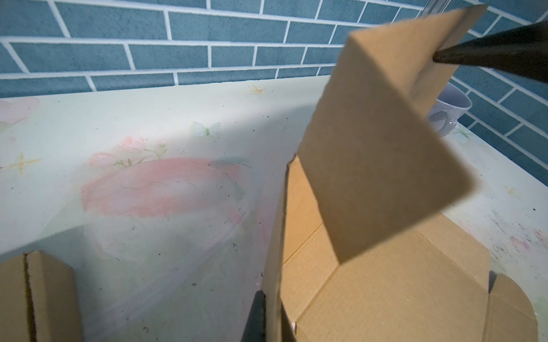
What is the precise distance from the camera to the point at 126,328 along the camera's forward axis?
0.14 m

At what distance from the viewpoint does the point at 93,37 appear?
27.3cm

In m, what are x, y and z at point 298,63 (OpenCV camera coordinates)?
(0.056, -0.234, 0.478)

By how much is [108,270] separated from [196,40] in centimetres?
34.0

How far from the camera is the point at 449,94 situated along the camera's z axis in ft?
1.31

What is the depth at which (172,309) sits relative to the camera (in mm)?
150

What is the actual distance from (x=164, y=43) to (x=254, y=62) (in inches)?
6.68

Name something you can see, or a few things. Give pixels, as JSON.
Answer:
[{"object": "raised box wall", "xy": [271, 237]}]

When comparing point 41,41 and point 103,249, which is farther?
point 41,41

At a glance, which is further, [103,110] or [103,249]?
[103,110]

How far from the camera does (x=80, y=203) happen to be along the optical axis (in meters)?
0.18

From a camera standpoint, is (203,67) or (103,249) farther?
(203,67)

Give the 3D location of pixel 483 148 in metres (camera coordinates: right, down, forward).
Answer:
(0.459, -0.043, 0.454)

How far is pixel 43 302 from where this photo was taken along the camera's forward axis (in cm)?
10.4

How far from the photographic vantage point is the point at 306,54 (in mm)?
472

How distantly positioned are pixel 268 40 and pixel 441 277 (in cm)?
44.5

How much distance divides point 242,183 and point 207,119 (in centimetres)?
12.3

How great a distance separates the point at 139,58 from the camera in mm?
315
